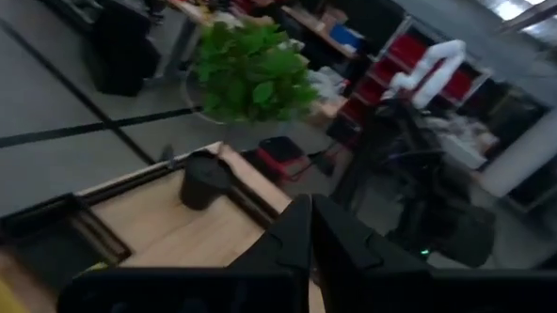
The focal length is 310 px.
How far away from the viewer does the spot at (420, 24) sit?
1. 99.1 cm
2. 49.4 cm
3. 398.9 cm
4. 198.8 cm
3. 398.9 cm
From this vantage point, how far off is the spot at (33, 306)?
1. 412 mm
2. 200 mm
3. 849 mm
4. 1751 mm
1. 412 mm
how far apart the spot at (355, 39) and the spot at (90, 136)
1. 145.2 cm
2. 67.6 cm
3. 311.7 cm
3. 311.7 cm
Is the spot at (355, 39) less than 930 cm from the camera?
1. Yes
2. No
1. Yes
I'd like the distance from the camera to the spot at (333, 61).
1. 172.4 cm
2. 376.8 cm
2. 376.8 cm
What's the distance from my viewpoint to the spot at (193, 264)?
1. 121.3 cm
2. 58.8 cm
2. 58.8 cm
